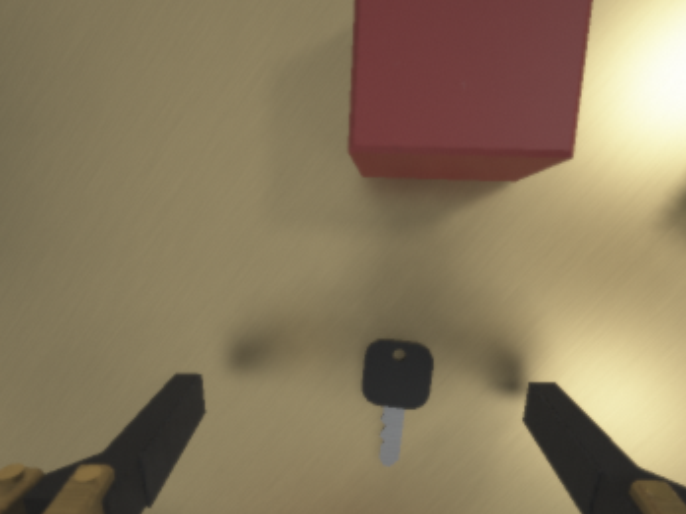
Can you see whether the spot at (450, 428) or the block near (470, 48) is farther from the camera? The spot at (450, 428)
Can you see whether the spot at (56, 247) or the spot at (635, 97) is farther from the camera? The spot at (56, 247)
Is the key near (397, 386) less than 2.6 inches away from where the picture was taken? Nope
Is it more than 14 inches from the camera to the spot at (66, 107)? Nope
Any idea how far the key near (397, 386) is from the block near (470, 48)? 3.8 inches
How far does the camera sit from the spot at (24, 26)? 5.9 inches
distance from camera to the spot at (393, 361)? 5.4 inches
